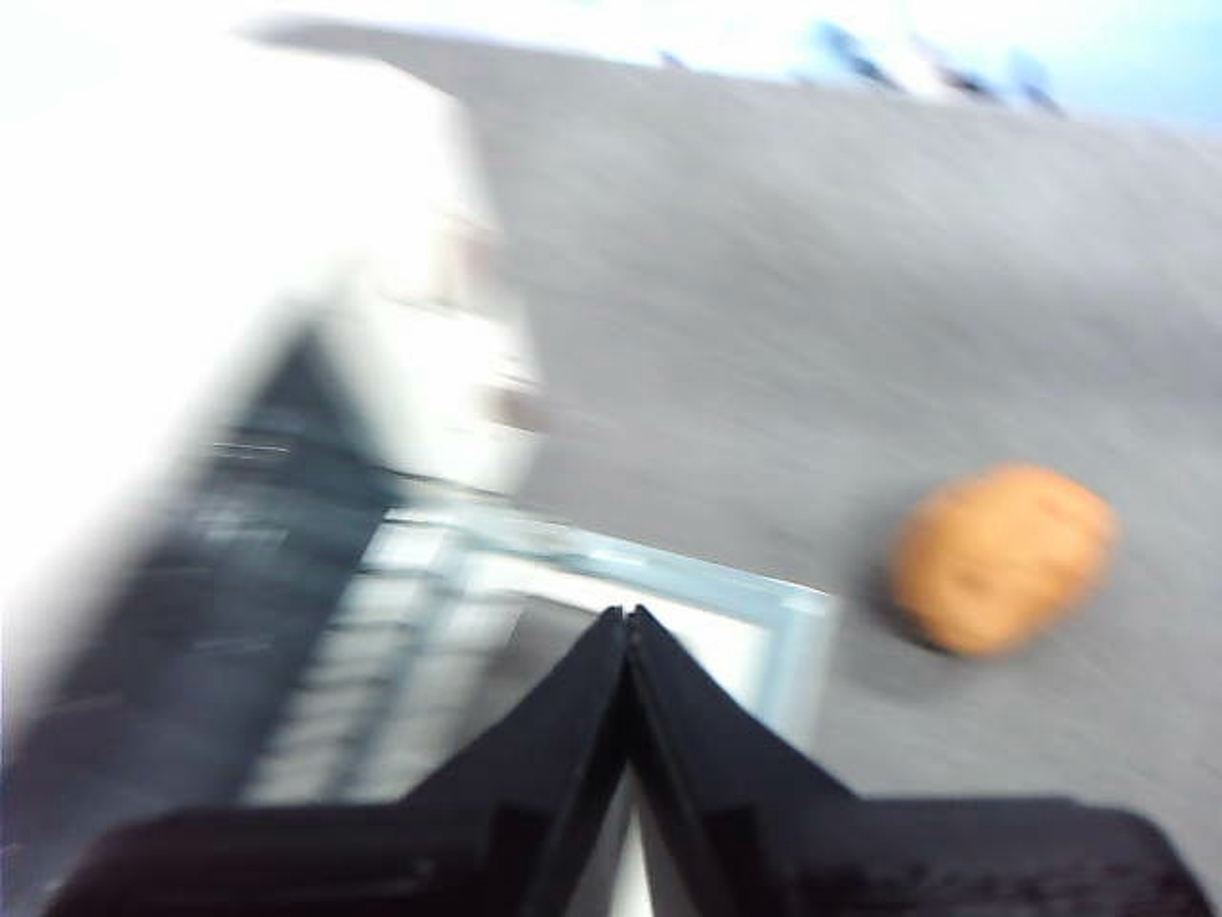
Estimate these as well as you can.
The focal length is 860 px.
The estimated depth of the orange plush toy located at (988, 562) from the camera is 35.1 cm.
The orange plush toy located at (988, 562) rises 5.7 cm from the table.
